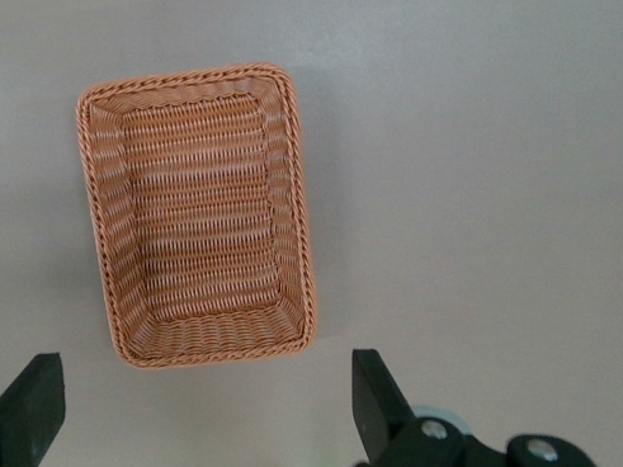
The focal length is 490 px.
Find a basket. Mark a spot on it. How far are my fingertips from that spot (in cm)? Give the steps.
Where the fingertips would meet: pixel (207, 359), depth ≈ 16.4 cm
Basket: pixel (193, 159), depth ≈ 60.7 cm
Forward = object depth - fingertip depth = 60.7 - 16.4 = 44.3 cm
Right of the fingertips ≈ -4.7 cm
Down from the fingertips ≈ -8.6 cm
Total distance = sqrt(forward^2 + right^2 + down^2) = sqrt(44.3^2 + (-4.7)^2 + (-8.6)^2) = 45.4 cm
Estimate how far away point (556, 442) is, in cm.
9.6
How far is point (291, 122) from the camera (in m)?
0.539
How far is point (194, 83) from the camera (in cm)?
53.8
